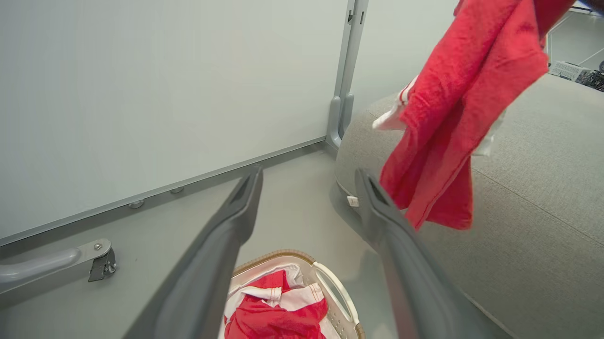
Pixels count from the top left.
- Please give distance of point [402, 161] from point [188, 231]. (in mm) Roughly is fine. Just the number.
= 599
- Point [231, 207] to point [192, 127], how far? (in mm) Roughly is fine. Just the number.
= 569
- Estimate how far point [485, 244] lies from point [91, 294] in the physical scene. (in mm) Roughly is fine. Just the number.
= 777
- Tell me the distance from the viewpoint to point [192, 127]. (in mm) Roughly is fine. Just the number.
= 581
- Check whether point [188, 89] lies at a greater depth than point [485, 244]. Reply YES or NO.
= YES
